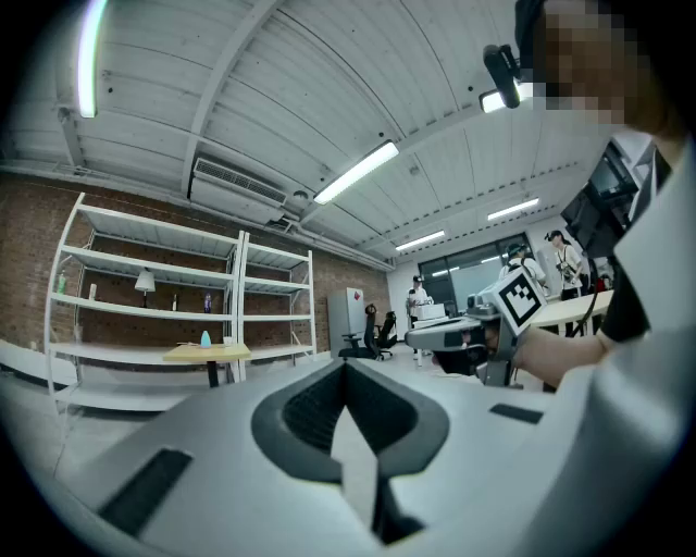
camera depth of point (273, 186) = 2.15 metres
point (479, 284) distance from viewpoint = 4.01 metres
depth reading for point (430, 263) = 5.07 metres
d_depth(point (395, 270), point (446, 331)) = 5.45 metres
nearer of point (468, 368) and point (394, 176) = Point (468, 368)
